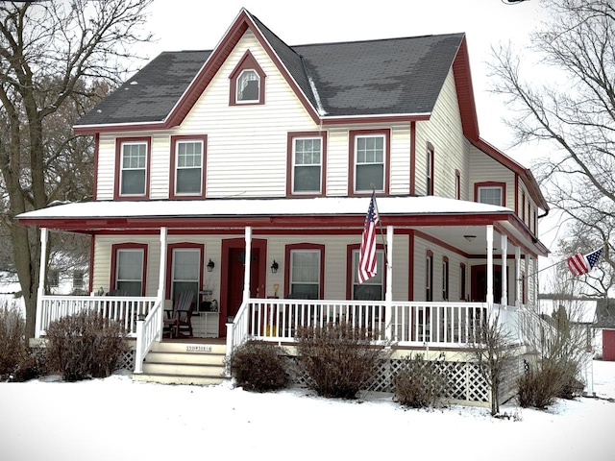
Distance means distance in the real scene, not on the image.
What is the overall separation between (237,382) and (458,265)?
10.5m

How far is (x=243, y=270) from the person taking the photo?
2000cm

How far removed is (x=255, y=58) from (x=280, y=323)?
252 inches

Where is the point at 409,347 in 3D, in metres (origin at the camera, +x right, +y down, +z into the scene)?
(1.94, 2.22, 15.90)

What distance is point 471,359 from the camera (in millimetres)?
15461

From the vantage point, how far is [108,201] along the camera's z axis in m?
20.9

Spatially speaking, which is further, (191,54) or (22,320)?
(191,54)

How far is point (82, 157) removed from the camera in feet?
96.8

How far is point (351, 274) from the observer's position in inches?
749

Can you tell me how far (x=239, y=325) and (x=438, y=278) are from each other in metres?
6.43

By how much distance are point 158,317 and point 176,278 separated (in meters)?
2.57

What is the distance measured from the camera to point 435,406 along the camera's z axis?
15.0 metres

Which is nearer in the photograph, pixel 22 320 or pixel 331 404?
pixel 331 404

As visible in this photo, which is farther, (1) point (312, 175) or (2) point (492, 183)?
(2) point (492, 183)

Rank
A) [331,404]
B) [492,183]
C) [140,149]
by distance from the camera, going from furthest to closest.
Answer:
[492,183], [140,149], [331,404]

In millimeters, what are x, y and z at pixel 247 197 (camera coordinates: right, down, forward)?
(-1426, -787, 19859)

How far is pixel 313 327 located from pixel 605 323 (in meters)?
25.6

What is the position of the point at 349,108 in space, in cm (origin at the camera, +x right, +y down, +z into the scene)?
(97, -284, 1936)

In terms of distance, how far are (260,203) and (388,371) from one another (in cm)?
508

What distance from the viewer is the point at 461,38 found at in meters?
21.9

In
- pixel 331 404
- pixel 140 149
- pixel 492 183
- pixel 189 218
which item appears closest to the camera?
pixel 331 404

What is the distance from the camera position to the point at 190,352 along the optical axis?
17.3 meters

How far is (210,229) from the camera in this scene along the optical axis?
19.2 metres
